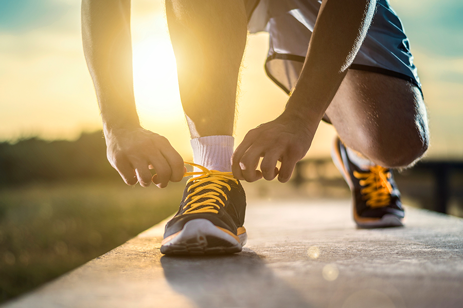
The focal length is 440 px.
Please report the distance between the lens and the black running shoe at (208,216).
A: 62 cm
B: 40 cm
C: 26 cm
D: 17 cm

A

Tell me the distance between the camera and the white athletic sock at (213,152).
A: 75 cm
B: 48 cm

A

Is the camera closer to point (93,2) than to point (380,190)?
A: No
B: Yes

B

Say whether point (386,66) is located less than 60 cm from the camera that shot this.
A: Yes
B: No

B

